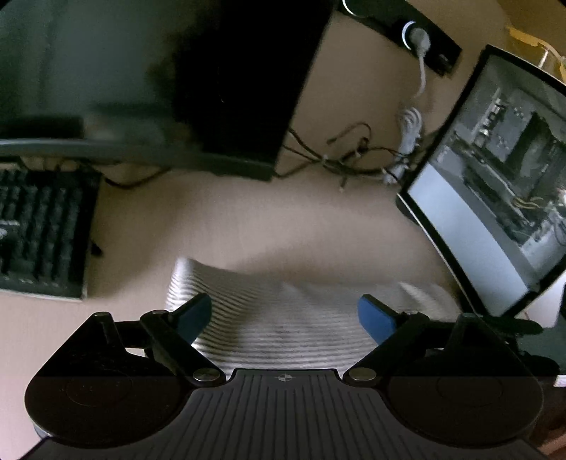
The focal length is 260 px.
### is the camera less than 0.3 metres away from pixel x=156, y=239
Yes.

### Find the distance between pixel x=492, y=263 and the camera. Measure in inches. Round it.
Roughly 13 inches.

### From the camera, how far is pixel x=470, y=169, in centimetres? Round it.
Roughly 39 centimetres.

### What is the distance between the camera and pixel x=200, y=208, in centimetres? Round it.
Roughly 32 centimetres.

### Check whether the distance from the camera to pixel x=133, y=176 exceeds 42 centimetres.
No.

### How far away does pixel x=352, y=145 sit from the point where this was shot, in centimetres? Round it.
Roughly 47 centimetres.

